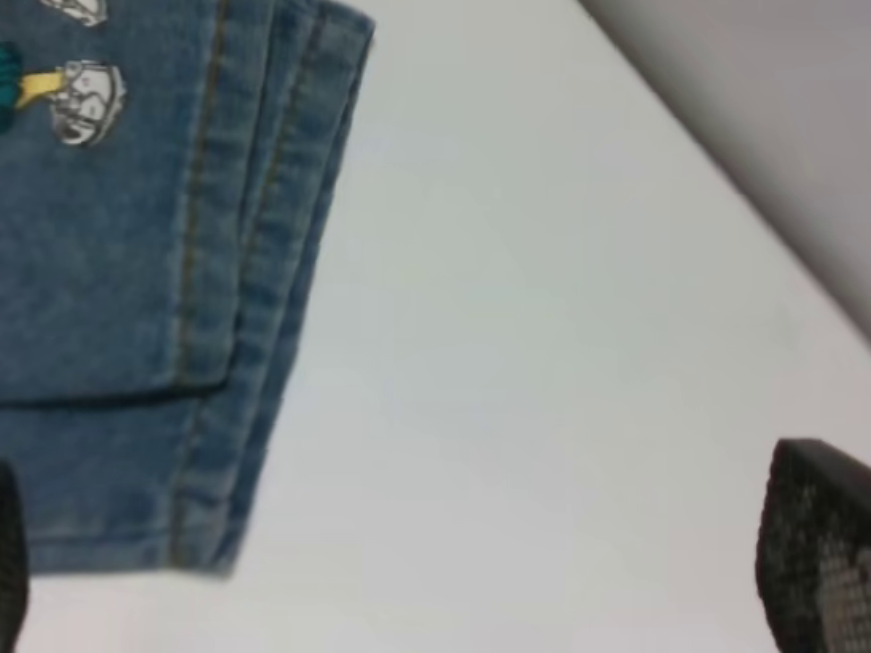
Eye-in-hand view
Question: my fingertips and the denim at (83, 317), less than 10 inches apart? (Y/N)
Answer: Y

